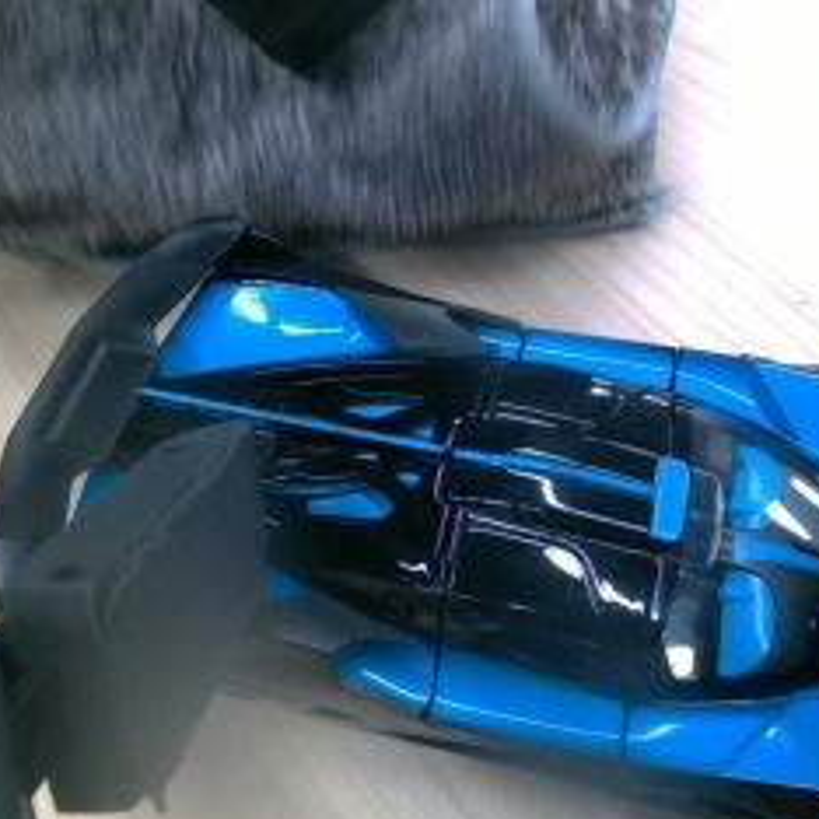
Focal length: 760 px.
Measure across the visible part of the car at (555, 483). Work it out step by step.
Actual size ≈ 6.0 cm
Edge pixels: (493, 751), (589, 338)
Size in the image = √((589 − 493)² + (751 − 338)²) = 424 px
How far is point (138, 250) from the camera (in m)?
0.151
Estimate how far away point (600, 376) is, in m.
0.112
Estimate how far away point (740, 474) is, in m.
0.105
